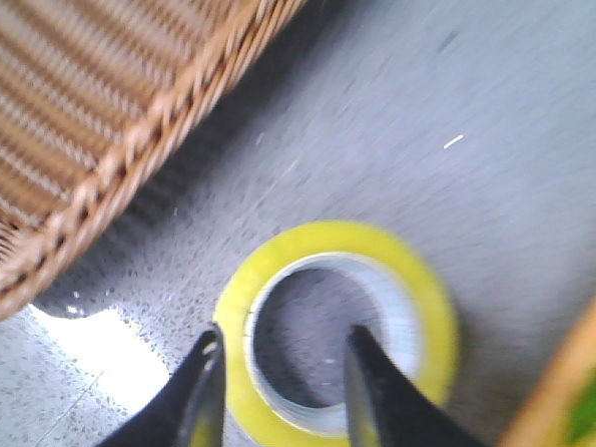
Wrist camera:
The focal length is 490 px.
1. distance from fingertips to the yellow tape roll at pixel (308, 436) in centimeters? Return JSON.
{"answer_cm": 11.9}
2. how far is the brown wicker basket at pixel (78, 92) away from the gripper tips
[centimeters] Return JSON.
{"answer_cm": 20.8}
